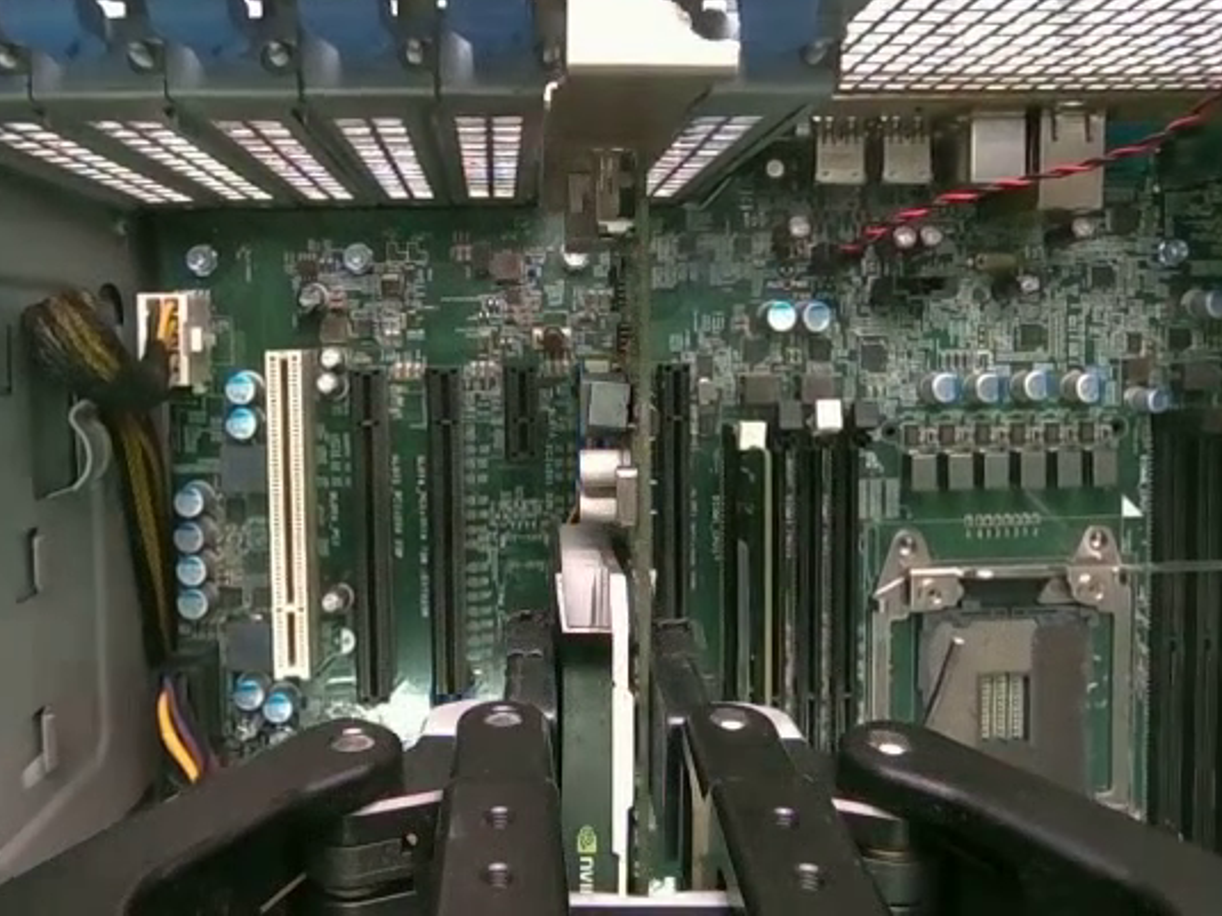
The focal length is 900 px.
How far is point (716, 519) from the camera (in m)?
0.25
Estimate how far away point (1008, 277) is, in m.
0.25
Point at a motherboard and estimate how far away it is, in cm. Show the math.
Pixel: (905, 505)
Edge pixels: (174, 460), (1156, 471)
Size in pixels = sqrt((1156 - 174)**2 + (471 - 460)**2) = 982 px
Actual size ~ 27.5 cm
Depth = focal length * actual size / size in pixels = 900 * 27.5 / 982 = 25.2 cm
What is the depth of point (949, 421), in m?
0.25
